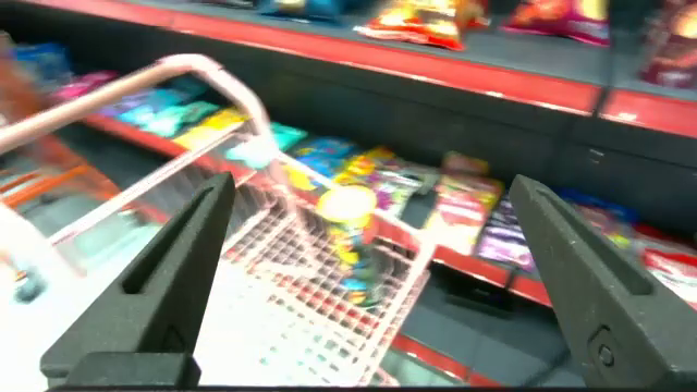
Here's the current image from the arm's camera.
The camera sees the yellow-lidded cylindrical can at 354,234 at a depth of 46.7 cm.
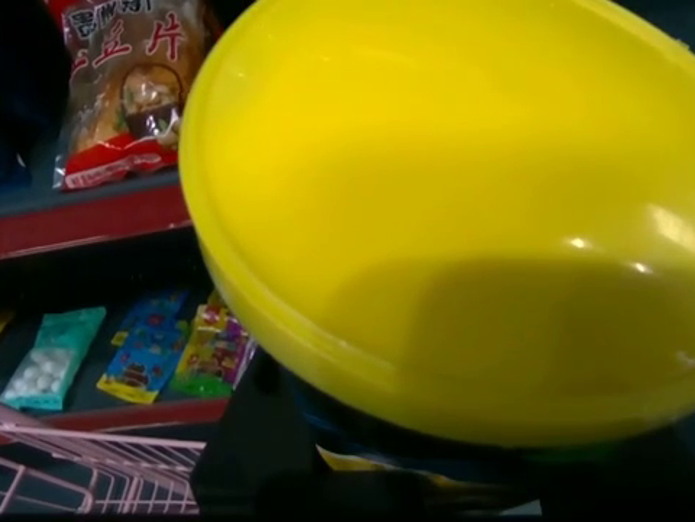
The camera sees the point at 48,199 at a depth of 49.0 cm.
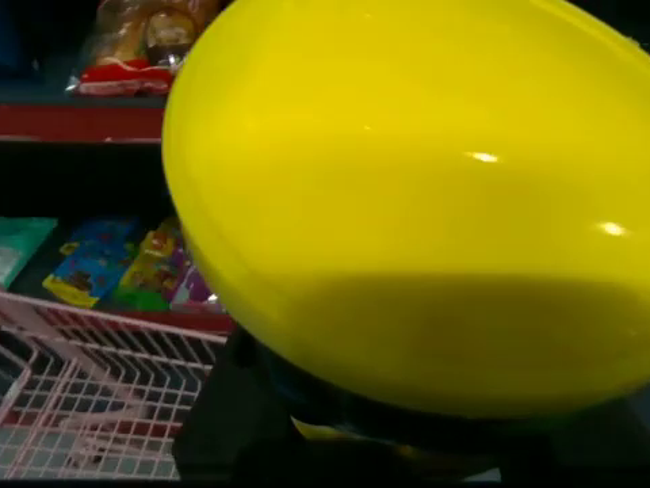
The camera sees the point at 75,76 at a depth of 55.1 cm.
